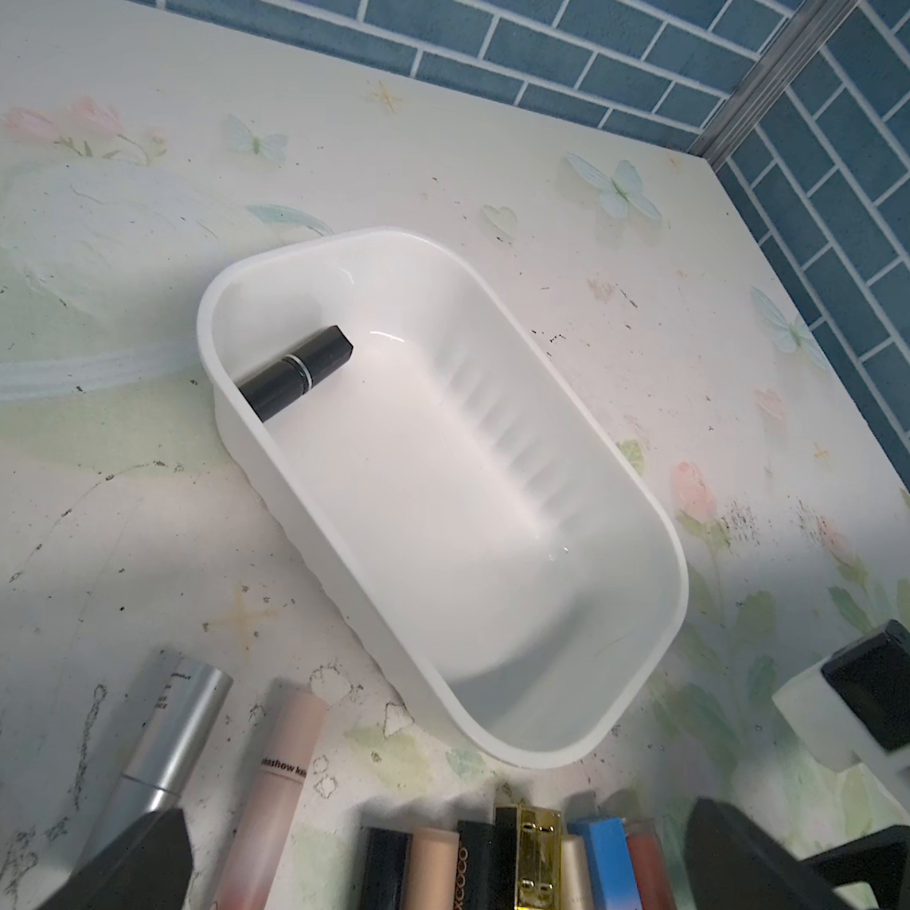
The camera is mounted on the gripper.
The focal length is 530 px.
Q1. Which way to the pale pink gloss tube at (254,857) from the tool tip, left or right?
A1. Pretty sure it's left.

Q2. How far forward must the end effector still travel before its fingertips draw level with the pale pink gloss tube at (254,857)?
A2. I'd say 6.4 cm.

